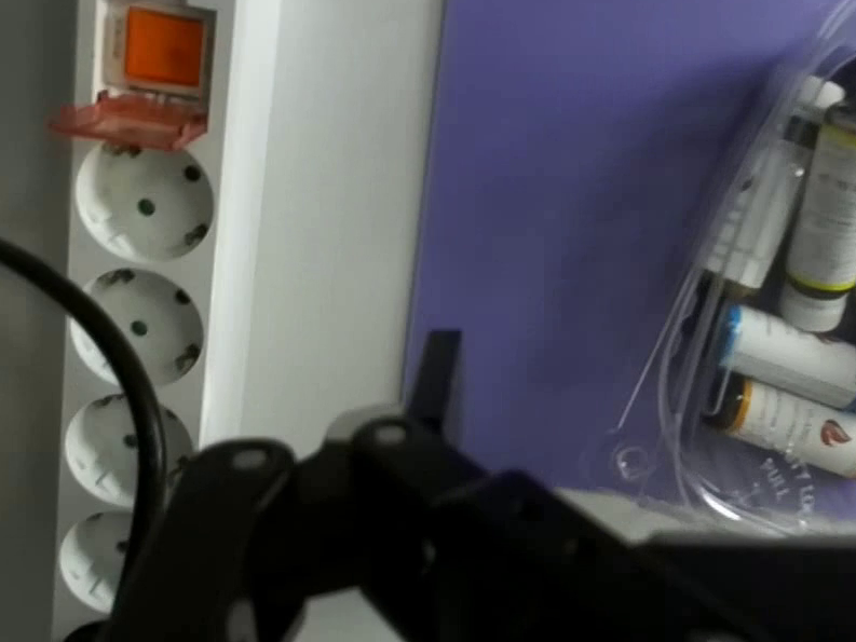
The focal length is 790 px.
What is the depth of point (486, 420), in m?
0.306
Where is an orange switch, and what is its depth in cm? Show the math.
Pixel: (164, 40)
Edges: (125, 42), (202, 51)
Apparent size = √((202 − 125)² + (51 − 42)²) = 78 px
Real size ≈ 2.2 cm
Depth = focal length × real size ÷ apparent size = 790 × 2.2 ÷ 78 = 22.3 cm
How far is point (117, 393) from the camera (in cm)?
25.5
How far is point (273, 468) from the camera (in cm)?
10.6
